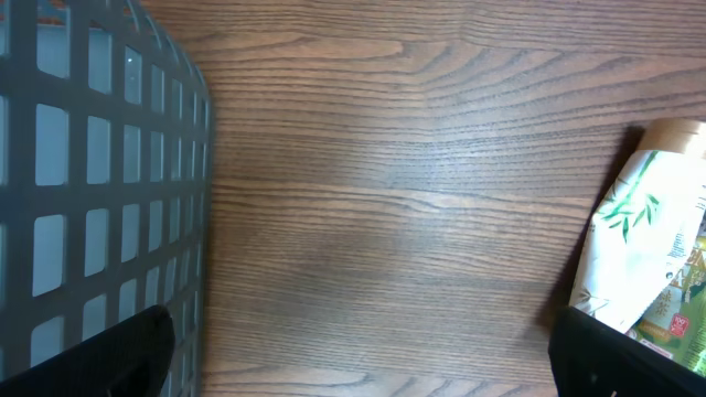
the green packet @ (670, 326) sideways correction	right: 236 millimeters
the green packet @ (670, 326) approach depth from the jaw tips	126 millimeters
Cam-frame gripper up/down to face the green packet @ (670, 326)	down
